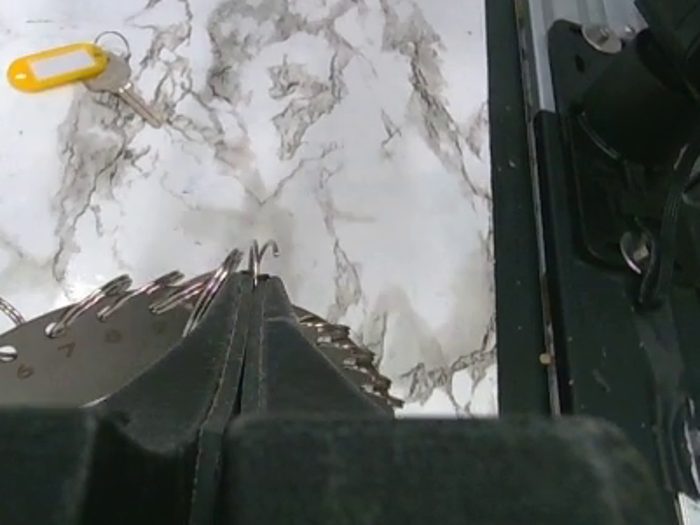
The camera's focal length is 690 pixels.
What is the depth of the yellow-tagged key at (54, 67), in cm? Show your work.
Actual size ≈ 4.8 cm
Opposite edges: (10, 79), (106, 55)
Size in pixels = √((106 - 10)² + (79 - 55)²) = 99 px
Depth = focal length × actual size / size in pixels = 690 × 4.8 / 99 = 33.5 cm
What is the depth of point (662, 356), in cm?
33.4
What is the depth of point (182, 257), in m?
0.298
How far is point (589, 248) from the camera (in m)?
0.356
